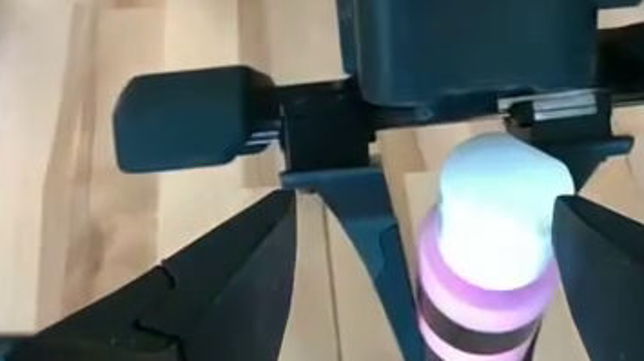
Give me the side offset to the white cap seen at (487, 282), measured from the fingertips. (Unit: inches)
Right: 0.5 in
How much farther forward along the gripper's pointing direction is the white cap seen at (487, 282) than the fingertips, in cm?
0.8 cm
